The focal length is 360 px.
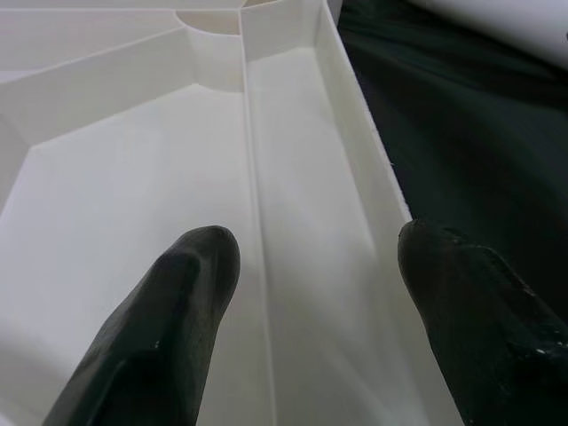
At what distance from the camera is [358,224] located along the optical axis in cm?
14.9

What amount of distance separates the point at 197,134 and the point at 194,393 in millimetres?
142

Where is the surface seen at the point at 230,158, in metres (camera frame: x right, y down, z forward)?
(-0.028, -0.025, 0.174)

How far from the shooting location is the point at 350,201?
0.512ft

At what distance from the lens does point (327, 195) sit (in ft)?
0.520

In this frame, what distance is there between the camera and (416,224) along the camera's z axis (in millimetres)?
101

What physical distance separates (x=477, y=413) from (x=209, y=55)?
0.647ft

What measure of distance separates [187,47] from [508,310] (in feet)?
0.636

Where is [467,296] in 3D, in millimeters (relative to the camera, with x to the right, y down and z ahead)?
(35, 17, 68)

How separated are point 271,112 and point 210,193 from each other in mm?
61

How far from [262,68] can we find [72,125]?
0.108 m

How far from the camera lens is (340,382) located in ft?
0.372

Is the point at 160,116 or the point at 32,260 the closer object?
the point at 32,260

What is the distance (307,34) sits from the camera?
21.7 centimetres

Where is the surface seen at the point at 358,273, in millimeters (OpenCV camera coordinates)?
(28, 24, 136)

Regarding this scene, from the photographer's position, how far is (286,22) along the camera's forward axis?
0.209 metres

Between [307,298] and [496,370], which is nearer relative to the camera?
[496,370]

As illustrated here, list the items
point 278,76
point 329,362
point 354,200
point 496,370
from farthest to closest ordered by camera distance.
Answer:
point 278,76
point 354,200
point 329,362
point 496,370

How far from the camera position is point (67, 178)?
167 mm

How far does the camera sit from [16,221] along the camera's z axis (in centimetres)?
15.1

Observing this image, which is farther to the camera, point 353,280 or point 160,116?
point 160,116

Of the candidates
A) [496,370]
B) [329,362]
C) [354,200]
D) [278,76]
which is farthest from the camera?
[278,76]

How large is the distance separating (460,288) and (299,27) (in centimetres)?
19.3
